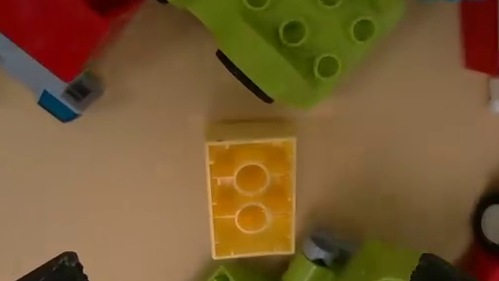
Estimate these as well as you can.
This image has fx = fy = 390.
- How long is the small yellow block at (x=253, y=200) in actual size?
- 52 millimeters
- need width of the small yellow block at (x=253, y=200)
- 32 millimeters
